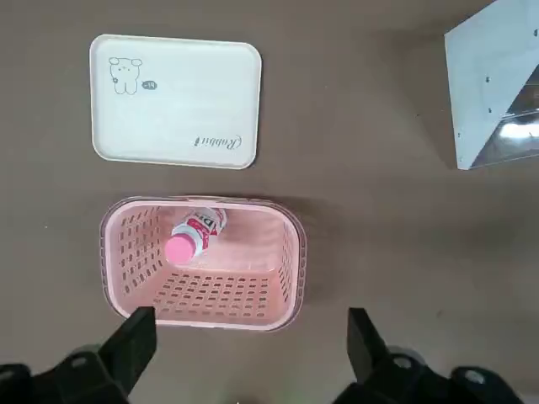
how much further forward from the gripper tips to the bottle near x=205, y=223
35 cm

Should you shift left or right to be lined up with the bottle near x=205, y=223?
left

